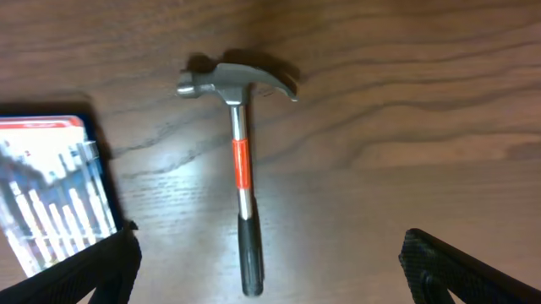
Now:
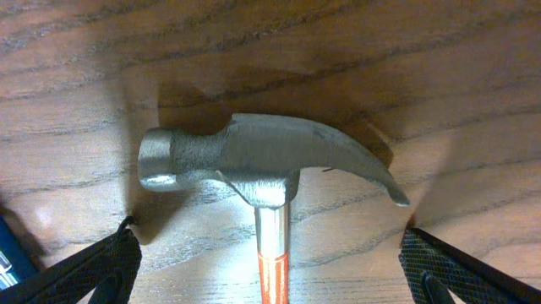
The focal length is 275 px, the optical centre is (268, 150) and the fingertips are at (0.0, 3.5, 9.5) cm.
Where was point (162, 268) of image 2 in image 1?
[179, 167]
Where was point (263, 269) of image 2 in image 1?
[234, 150]
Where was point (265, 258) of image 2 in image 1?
[235, 141]
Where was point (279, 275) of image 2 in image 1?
[242, 153]
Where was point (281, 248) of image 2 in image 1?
[243, 134]
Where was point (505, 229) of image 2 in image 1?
[365, 132]
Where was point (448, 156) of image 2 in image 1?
[324, 87]
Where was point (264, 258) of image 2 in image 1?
[235, 141]
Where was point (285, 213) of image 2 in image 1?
[243, 112]
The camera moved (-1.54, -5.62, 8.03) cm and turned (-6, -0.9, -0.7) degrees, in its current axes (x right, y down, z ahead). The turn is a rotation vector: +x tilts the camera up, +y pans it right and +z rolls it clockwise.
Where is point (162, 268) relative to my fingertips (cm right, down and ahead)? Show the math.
Same point in image 1: (179, 167)
Lens distortion: small
Without the rotation = (179, 167) rotated by (6, 0.9, 0.7) degrees = (184, 137)
Disparity in y = 137 - 268 = -131 px
Pixels from centre = 137 - 150 = -13 px
Depth = (focal length × move down - pixels from centre × move ahead) / disparity = (275 × (-5.62) - (-13) × 8.03) / (-131) = (-1545.5 - (-104.39)) / (-131) = -1441.11 / (-131) = 11.0 cm
Right of the camera = (x - centre x) × depth / focal length = (162 - 268) × 11.0 / 275 = -4.2 cm
Down from the camera = (y - centre y) × depth / focal length = (268 - 150) × 11.0 / 275 = 4.7 cm
Offset = (right, down, depth) - fingertips = (-4.2, 4.7, 11.0) - (0.0, 3.5, 9.5) = (-4.2, 1.2, 1.5) cm
If I closed now, would that point be between the fingertips? no
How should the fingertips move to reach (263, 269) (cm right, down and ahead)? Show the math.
Same point in image 1: (234, 150)
Lens distortion: small
Without the rotation = (234, 150) rotated by (6, 0.9, 0.7) degrees = (238, 121)
Disparity in y = 121 - 269 = -148 px
Pixels from centre = 121 - 150 = -29 px
Depth = (focal length × move down - pixels from centre × move ahead) / disparity = (275 × (-5.62) - (-29) × 8.03) / (-148) = (-1545.5 - (-232.87)) / (-148) = -1312.63 / (-148) = 8.9 cm
Right of the camera = (x - centre x) × depth / focal length = (263 - 268) × 8.9 / 275 = -0.2 cm
Down from the camera = (y - centre y) × depth / focal length = (269 - 150) × 8.9 / 275 = 3.9 cm
Offset = (right, down, depth) - fingertips = (-0.2, 3.9, 8.9) - (0.0, 3.5, 9.5) = (-0.2, 0.4, -0.6) cm
If I closed now, would that point be between the fingertips? yes
